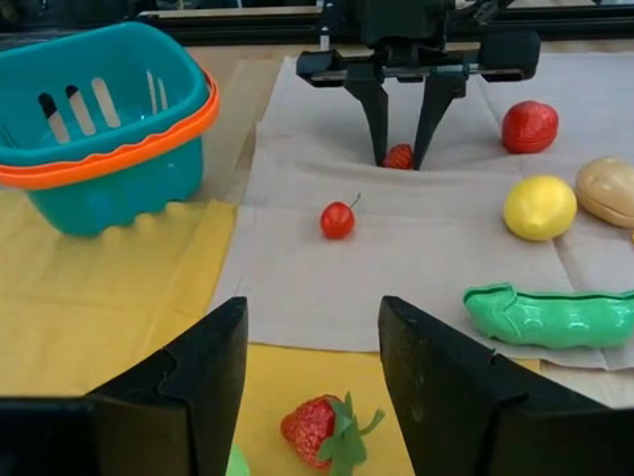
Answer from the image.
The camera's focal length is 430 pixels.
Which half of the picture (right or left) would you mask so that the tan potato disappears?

Right

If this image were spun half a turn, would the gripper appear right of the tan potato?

Yes

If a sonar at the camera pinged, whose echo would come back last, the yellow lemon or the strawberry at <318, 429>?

The yellow lemon

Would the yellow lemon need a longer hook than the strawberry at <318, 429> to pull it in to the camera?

Yes

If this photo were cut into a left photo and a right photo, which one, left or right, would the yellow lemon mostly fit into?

Right

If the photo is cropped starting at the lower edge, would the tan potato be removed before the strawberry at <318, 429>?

No

